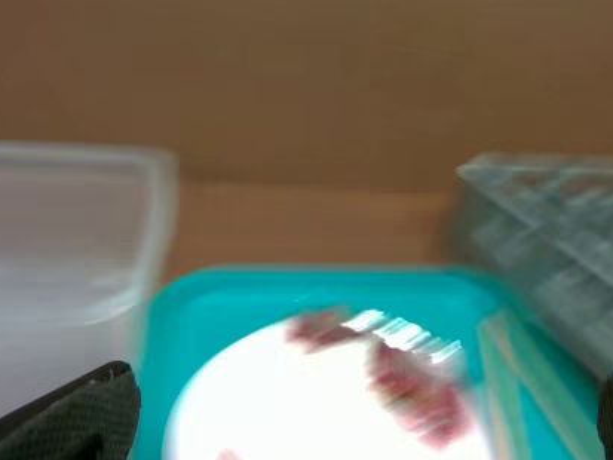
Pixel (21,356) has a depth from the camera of 9.5 inches.
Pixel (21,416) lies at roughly 3.0 inches from the camera.
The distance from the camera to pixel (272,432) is 11.6 inches.
